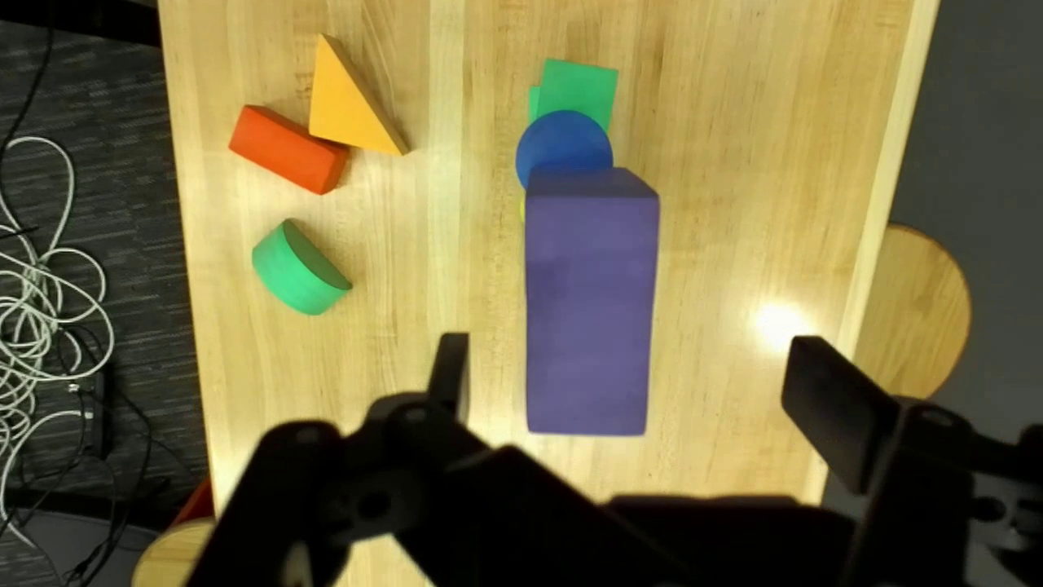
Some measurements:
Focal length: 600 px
* **width (the red rectangular block at (273,141)):** 0.043 metres
* **the purple block at (591,209) depth from viewpoint:** 0.166 metres
* **the red rectangular block at (273,141) depth (from camera):** 0.450 metres
